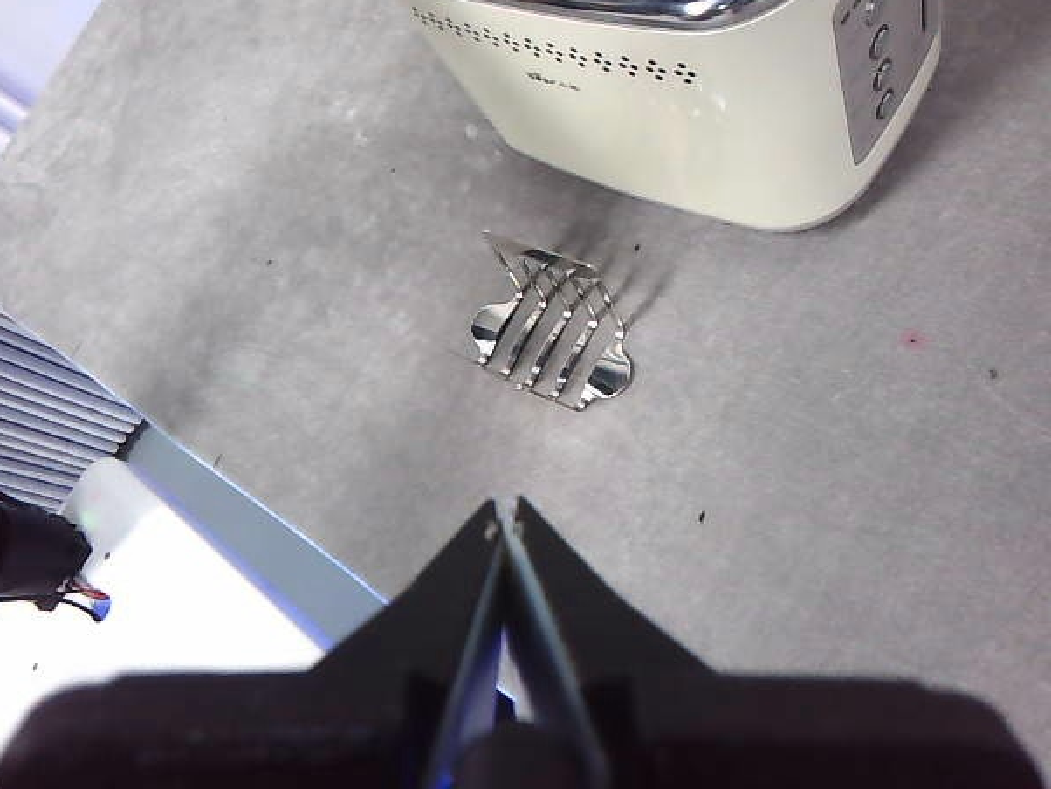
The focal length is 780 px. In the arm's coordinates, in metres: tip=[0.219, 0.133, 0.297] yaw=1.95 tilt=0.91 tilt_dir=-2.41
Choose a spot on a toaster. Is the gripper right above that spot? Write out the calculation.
Toaster: at (702, 109)
Going straight down, the gripper lands at: (757, 697)
Error right in the image ≈ 0.023 m (measured parallel to the ground, though from here the point appears left of the landing spot)
Error up in the image ≈ 0.220 m
Image right, in the arm's axes = (cos(yaw), sin(yaw)) = (cos(1.95), sin(1.95)) = (-0.370, 0.929)
Image up, in the arm's axes = (-sin(yaw), cos(yaw)) = (-0.929, -0.370)
Move = error right × image right + error up × image up = 0.023 × (-0.370, 0.929) + 0.220 × (-0.929, -0.370) = (-0.213, -0.060) m
Target = tip + move = (0.219, 0.133) + (-0.213, -0.060) = (0.006, 0.073) m
Distance to move = √((-0.213)² + (-0.060)²) = 0.221 m
Lined up (within 0.02 m)? 0.221 ≥ 0.02, so no
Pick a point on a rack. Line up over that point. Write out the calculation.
Rack: at (549, 325)
Going straight down, the gripper lands at: (757, 697)
Error right in the image ≈ -0.093 m
Error up in the image ≈ 0.208 m
Image right, in the arm's axes = (cos(yaw), sin(yaw)) = (cos(1.95), sin(1.95)) = (-0.370, 0.929)
Image up, in the arm's axes = (-sin(yaw), cos(yaw)) = (-0.929, -0.370)
Move = error right × image right + error up × image up = -0.093 × (-0.370, 0.929) + 0.208 × (-0.929, -0.370) = (-0.159, -0.163) m
Target = tip + move = (0.219, 0.133) + (-0.159, -0.163) = (0.060, -0.030) m
Distance to move = √((-0.159)² + (-0.163)²) = 0.228 m
Already lined up (within 0.02 m)? 0.228 ≥ 0.02, so no
